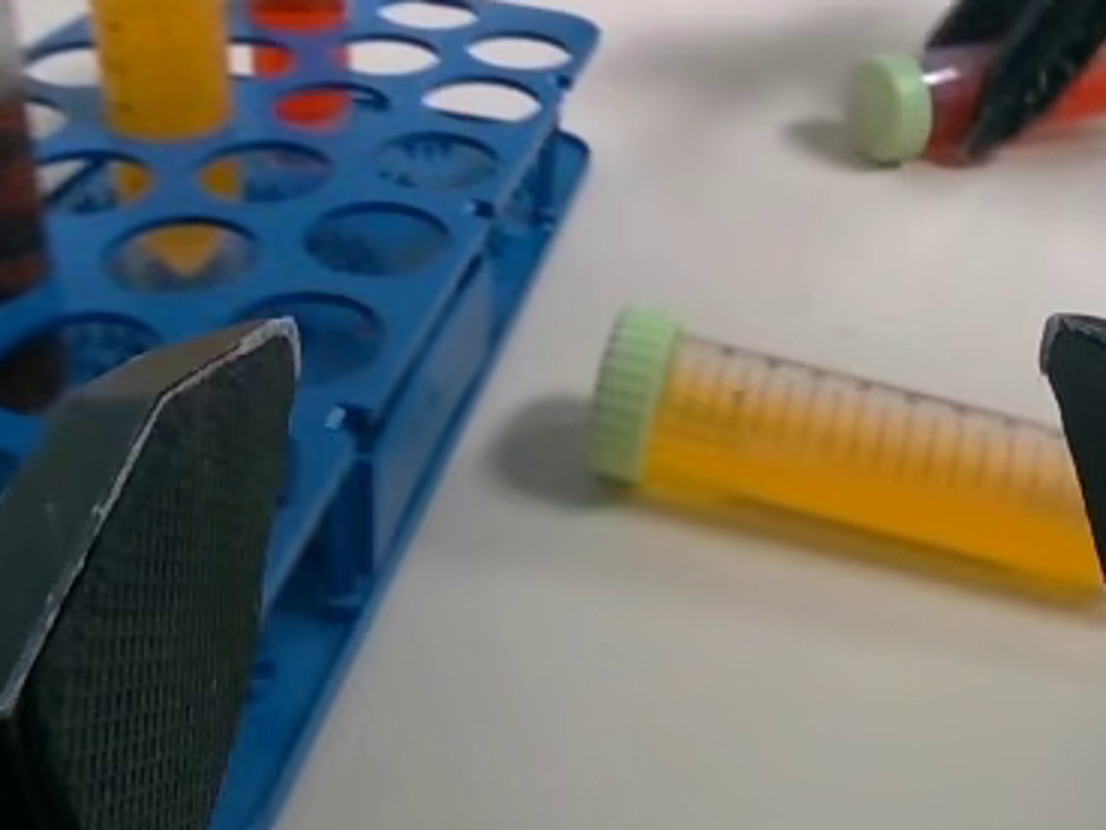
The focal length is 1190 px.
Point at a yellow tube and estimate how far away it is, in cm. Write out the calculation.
Location: (767, 443)
Endpoints: (835, 533), (879, 386)
Span in the image = √((879 − 835)² + (533 − 386)²) = 153 px
Real span ≈ 3.0 cm
Distance = focal length × real span / span in the image = 1190 × 3.0 / 153 = 23.3 cm
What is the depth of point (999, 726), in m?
0.195
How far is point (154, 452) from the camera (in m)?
0.073
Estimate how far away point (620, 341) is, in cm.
23.9
